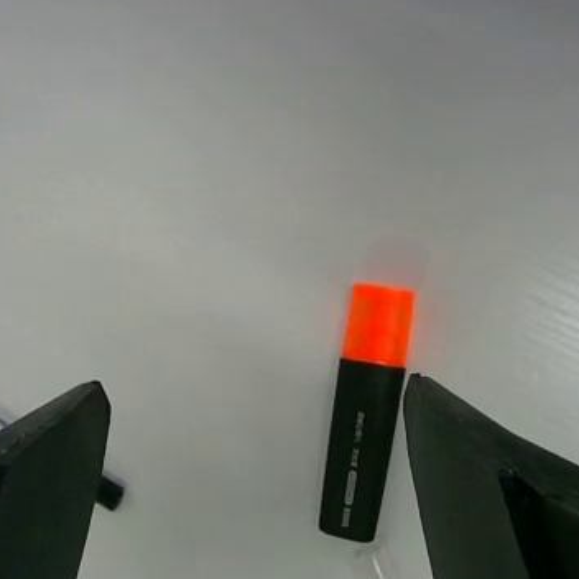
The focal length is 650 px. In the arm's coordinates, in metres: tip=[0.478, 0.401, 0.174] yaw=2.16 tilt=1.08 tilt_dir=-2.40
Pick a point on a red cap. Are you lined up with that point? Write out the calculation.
Red cap: pixel (382, 310)
Where the gripper would land if lowered vertically: (350, 407)
Gap right in the picture: about 0.014 m
Gap up in the picture: about 0.040 m
Picture right, in the arm's axes = (cos(yaw), sin(yaw)) = (cos(2.16), sin(2.16)) = (-0.556, 0.831)
Picture up, in the arm's axes = (-sin(yaw), cos(yaw)) = (-0.831, -0.556)
Move = gap right * picture right + gap up * picture up = 0.014 * (-0.556, 0.831) + 0.040 * (-0.831, -0.556) = (-0.041, -0.011) m
Goal = tip + move = (0.478, 0.401) + (-0.041, -0.011) = (0.437, 0.390) m
Length of the move = sqrt((-0.041)^2 + (-0.011)^2) = 0.042 m
Lined up (within 0.02 m)? 0.042 >= 0.02, so no
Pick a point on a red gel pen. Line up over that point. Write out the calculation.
Red gel pen: pixel (370, 375)
Where the gripper would land if lowered vertically: (350, 407)
Gap right in the picture: about 0.009 m
Gap up in the picture: about 0.012 m
Picture right, in the arm's axes = (cos(yaw), sin(yaw)) = (cos(2.16), sin(2.16)) = (-0.556, 0.831)
Picture up, in the arm's axes = (-sin(yaw), cos(yaw)) = (-0.831, -0.556)
Move = gap right * picture right + gap up * picture up = 0.009 * (-0.556, 0.831) + 0.012 * (-0.831, -0.556) = (-0.015, 0.001) m
Goal = tip + move = (0.478, 0.401) + (-0.015, 0.001) = (0.463, 0.402) m
Length of the move = sqrt((-0.015)^2 + 0.001^2) = 0.015 m
Lined up before moving (within 0.02 m)? 0.015 < 0.02, so yes
